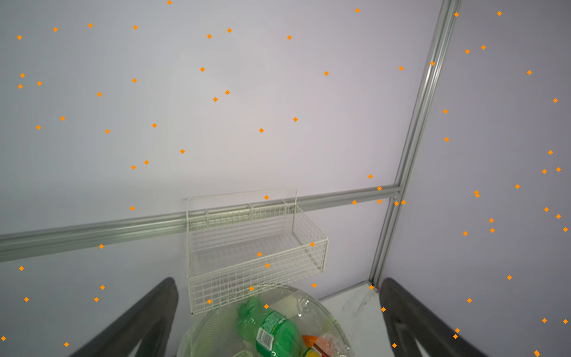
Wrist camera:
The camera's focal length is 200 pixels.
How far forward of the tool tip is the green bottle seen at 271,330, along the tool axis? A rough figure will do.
~0.13m

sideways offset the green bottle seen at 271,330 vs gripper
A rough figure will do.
left 0.01m

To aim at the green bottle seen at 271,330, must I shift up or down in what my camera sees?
down

